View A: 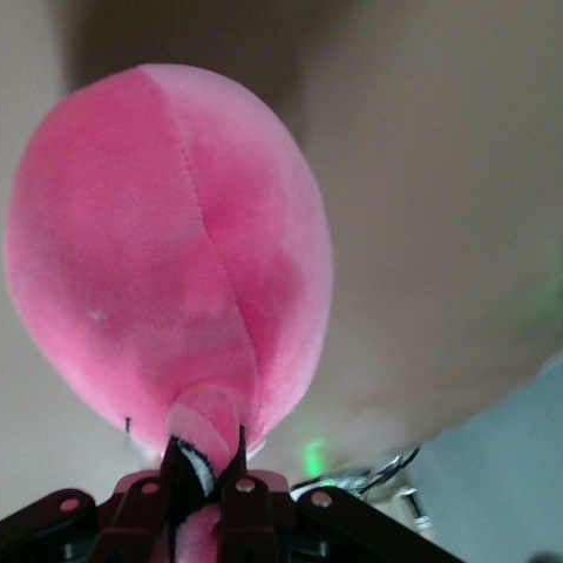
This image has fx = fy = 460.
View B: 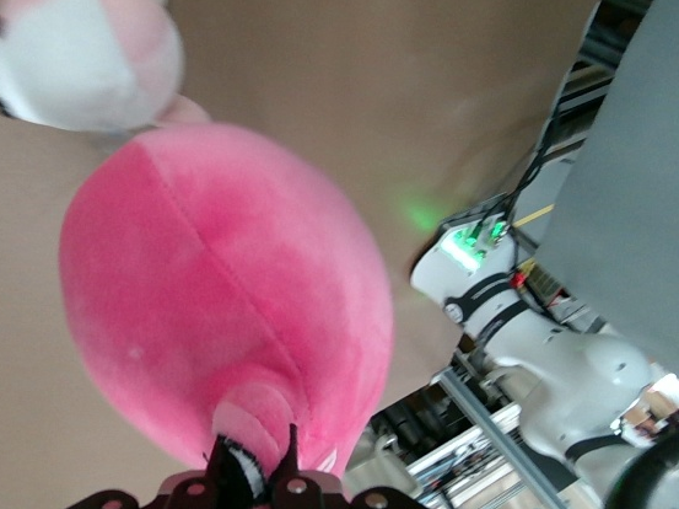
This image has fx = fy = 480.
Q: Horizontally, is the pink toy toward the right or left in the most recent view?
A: Left
